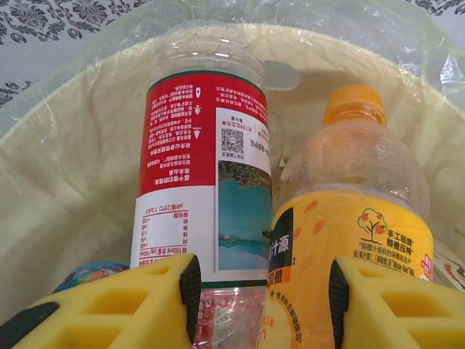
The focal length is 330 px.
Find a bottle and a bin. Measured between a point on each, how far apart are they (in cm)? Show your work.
Bottle: pixel (204, 202), depth: about 12.5 cm
Bin: pixel (71, 131), depth: about 18.3 cm
Offset in the image plane: about 9.0 cm
Depth offset = 18.3 - 12.5 = 5.8 cm
Straight-line distance = sqrt(offset in the image plane^2 + depth offset^2) = sqrt(9.0^2 + 5.8^2) = 10.7 cm
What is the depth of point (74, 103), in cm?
17.5
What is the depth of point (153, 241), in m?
0.122
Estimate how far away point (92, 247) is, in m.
0.230
